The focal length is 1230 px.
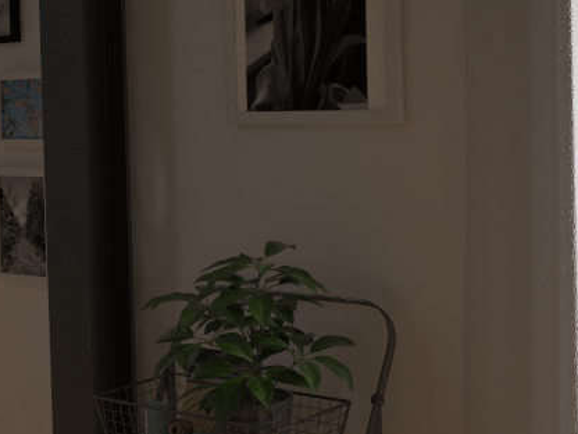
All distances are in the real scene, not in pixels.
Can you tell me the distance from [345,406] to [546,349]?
49 centimetres

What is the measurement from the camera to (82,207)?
2.64 m

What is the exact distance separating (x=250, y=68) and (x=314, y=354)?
595 mm

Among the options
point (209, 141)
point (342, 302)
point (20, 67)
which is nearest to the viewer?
point (342, 302)

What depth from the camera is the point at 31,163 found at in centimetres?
297

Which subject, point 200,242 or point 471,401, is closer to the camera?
point 471,401

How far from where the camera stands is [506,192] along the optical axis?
87.4 inches

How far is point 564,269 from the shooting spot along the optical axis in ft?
7.08

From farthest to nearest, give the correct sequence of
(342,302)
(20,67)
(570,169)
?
(20,67), (342,302), (570,169)

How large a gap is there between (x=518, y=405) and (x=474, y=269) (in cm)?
26

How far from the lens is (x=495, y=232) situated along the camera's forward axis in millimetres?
2216

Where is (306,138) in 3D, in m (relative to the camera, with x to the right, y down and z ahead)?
(0.03, -0.16, 2.49)

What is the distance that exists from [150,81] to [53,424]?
0.79 meters

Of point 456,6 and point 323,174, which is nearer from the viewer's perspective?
point 456,6

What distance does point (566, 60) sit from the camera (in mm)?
2133

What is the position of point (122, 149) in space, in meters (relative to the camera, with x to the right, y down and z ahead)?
(-0.37, -0.15, 2.72)

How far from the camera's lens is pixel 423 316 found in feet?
7.80

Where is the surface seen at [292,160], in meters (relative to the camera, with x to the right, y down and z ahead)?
(0.01, -0.12, 2.52)

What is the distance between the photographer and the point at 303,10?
8.01 ft

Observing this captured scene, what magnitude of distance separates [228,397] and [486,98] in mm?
698

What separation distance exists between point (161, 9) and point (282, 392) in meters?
0.90

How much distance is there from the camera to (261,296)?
2202 millimetres
